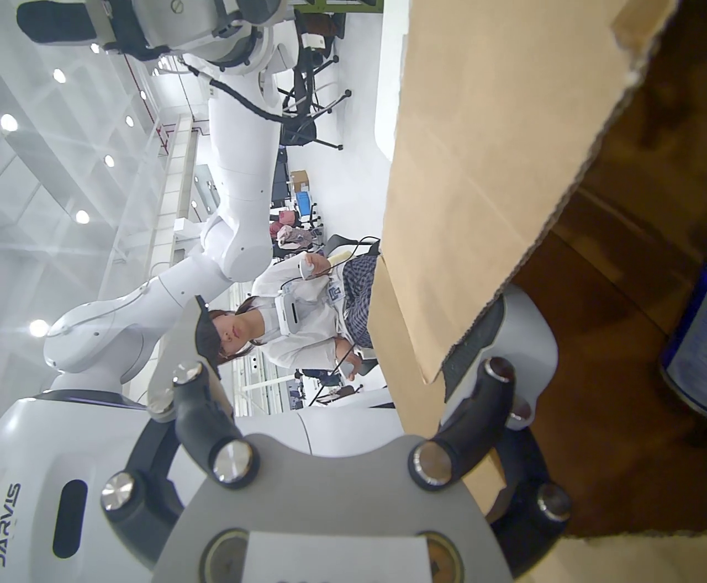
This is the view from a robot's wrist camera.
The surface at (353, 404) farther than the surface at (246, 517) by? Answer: Around 16.1 in, I think.
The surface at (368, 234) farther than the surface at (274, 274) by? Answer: Around 54.8 in, I think.
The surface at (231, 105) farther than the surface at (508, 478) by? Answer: Around 9.0 in, I think.
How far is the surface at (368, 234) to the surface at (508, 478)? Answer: approx 95.1 in
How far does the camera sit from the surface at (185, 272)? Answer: I'd estimate 17.3 in.
